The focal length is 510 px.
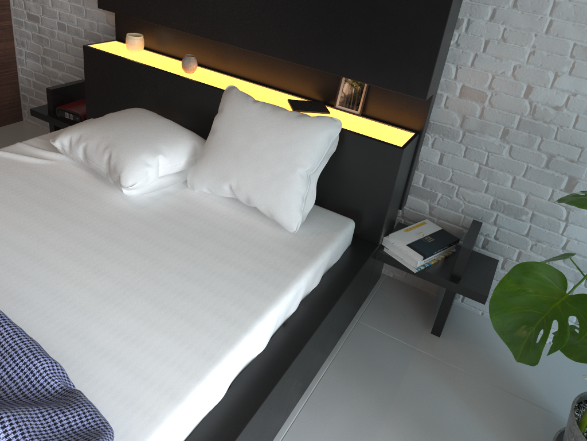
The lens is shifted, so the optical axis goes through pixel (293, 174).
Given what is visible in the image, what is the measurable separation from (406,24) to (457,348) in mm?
1308

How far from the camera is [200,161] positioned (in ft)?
6.52

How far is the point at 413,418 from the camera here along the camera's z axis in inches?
68.9

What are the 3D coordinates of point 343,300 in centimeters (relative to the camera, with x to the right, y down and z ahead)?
(18, 44, 180)

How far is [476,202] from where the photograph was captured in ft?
6.97

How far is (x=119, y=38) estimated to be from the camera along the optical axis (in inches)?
104

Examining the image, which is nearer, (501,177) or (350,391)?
(350,391)

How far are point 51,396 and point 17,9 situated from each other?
2755 mm

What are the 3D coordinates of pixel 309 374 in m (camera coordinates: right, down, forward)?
(0.06, 0.68, 1.72)

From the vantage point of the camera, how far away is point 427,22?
1785 mm

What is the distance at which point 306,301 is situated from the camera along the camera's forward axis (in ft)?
5.61

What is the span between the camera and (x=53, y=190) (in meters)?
1.91

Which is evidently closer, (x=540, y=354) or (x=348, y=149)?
(x=540, y=354)

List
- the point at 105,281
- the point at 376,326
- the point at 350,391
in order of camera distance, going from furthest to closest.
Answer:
the point at 376,326 > the point at 350,391 > the point at 105,281

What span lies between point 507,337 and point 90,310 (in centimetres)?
109

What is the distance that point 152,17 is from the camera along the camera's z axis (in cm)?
236

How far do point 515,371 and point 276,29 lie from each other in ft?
5.50

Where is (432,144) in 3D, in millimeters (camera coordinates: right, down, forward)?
(583, -129, 2125)

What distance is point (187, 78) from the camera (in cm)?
225

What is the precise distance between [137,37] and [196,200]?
96 cm

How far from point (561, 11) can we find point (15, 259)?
6.43 feet

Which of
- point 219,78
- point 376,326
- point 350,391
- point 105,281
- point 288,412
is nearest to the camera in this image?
point 105,281
